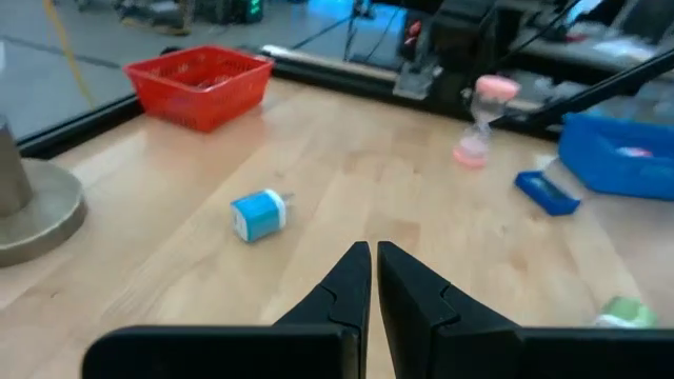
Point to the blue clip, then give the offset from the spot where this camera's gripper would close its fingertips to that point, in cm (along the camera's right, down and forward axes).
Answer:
(547, 194), offset (20.9, -1.8, 24.8)

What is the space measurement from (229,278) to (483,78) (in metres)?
0.335

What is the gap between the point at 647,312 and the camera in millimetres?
225

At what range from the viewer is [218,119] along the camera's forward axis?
15.80 inches

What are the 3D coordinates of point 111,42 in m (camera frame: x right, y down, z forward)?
(-2.115, -1.391, 3.116)

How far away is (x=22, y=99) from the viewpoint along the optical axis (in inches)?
81.24

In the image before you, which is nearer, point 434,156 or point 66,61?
point 434,156

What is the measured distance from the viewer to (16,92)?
212.3 centimetres

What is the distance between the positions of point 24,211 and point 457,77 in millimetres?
528

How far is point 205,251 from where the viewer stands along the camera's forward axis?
0.832 feet

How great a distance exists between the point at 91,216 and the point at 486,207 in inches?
13.93

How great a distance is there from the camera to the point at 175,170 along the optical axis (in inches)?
12.94

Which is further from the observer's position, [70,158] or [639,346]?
[70,158]

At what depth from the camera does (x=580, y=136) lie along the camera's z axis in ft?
1.366

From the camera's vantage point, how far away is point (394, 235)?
0.970 ft

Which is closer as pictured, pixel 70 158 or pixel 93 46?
pixel 70 158

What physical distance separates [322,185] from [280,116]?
0.162 meters

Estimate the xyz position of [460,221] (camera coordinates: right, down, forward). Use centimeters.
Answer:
(11.5, 2.7, 32.3)
